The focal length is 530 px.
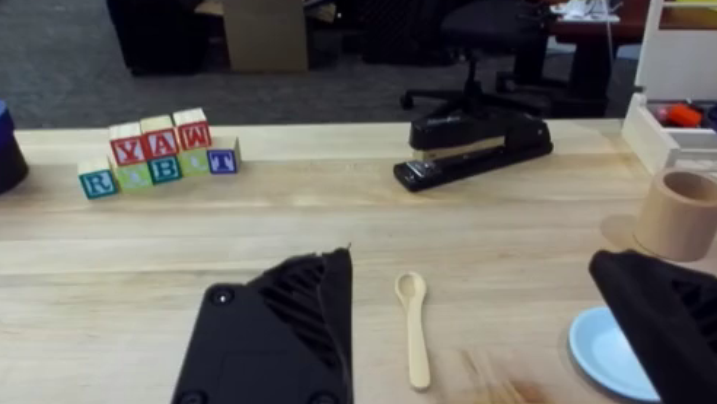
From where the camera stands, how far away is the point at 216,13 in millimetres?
3161

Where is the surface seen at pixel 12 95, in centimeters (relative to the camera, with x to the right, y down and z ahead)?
(-189.9, -58.2, 291.4)

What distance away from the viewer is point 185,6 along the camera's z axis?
307.8cm

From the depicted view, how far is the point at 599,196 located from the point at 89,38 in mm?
4003

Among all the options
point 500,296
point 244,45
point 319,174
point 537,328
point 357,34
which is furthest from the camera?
point 357,34

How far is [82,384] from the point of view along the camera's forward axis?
0.347 m

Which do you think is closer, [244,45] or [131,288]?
[131,288]

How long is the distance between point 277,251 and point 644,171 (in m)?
0.395

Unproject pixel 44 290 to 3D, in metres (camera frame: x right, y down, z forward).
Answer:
(-0.252, 0.071, 0.421)

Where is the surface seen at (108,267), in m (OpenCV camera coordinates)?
(-0.211, 0.056, 0.445)

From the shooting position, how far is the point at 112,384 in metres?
0.347

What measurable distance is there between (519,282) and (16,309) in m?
0.395

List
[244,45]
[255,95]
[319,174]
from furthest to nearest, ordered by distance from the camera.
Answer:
[244,45], [255,95], [319,174]

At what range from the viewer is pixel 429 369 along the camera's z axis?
1.165 ft

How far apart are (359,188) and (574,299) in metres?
0.231

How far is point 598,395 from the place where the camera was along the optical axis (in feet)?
1.105

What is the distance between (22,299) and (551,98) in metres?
1.517

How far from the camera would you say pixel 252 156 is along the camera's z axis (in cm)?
60.0

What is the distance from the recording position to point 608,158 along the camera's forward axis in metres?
0.590

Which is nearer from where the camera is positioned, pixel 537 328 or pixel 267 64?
pixel 537 328

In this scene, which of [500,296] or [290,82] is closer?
[500,296]

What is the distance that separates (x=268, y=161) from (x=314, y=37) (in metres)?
3.190

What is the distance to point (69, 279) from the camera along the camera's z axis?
433 mm
